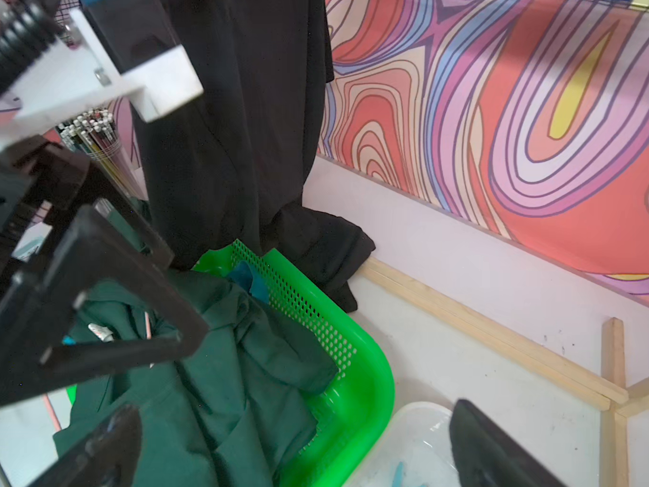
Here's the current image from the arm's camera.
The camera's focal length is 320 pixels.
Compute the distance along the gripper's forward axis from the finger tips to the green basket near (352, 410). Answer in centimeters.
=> 18.9
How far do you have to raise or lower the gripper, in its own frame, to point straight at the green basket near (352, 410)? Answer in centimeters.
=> down: 25.0
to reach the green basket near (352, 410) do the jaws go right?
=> Yes
